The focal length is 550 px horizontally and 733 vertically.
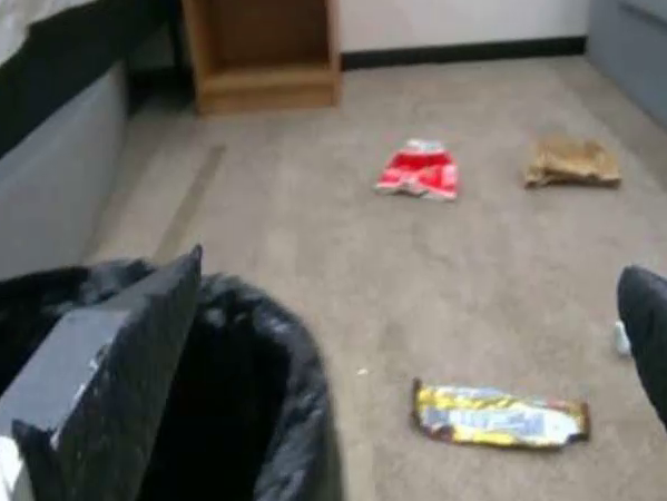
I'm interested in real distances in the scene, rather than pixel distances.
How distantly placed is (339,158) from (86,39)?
552 mm

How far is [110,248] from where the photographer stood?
103.4cm

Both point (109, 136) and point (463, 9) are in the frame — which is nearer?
point (109, 136)

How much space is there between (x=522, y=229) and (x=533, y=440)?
0.428m

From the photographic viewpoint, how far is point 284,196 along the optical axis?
3.768 feet

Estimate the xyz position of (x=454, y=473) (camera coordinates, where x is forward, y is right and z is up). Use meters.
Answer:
(0.582, 0.134, -0.185)

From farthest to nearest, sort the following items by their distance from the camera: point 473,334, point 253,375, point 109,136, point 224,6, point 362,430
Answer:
point 224,6
point 109,136
point 473,334
point 362,430
point 253,375

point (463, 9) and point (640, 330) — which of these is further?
point (463, 9)

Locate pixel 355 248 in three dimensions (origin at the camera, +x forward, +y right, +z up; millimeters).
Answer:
(967, 41, 1)

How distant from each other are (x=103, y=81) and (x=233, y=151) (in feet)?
1.029

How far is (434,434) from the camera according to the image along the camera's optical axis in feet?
2.050

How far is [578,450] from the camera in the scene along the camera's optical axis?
58.8 cm

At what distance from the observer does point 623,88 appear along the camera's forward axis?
1482mm

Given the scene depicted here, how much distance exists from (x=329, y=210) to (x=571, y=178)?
500 mm

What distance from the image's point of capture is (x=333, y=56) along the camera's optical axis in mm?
1541

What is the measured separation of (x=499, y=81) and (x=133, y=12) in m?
1.032

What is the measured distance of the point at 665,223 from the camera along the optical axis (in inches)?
36.99

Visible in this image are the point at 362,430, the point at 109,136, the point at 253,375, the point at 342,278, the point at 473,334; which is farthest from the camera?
the point at 109,136

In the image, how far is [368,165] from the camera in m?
1.238

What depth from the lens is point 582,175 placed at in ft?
3.460

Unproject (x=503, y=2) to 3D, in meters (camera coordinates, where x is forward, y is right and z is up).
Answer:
(1.769, 0.561, 0.609)

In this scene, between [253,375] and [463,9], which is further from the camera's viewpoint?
[463,9]

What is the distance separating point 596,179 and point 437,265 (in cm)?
40.8
